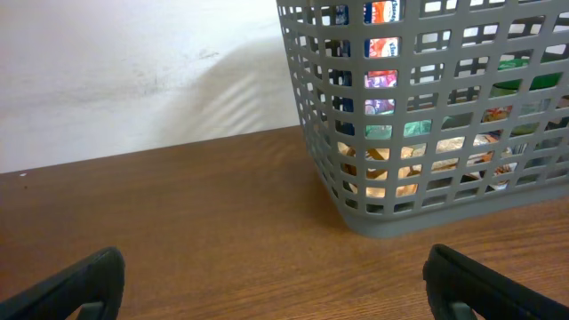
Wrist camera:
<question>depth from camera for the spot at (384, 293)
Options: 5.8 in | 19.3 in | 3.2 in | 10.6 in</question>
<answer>10.6 in</answer>
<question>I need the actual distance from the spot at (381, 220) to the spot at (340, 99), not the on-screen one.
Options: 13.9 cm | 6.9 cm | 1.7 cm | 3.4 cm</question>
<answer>13.9 cm</answer>
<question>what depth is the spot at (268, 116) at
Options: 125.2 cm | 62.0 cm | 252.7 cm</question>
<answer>62.0 cm</answer>
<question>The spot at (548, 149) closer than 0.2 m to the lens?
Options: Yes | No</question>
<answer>No</answer>
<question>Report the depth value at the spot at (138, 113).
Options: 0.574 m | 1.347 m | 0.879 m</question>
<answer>0.574 m</answer>
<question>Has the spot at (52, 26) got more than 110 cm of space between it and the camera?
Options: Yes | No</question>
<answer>No</answer>
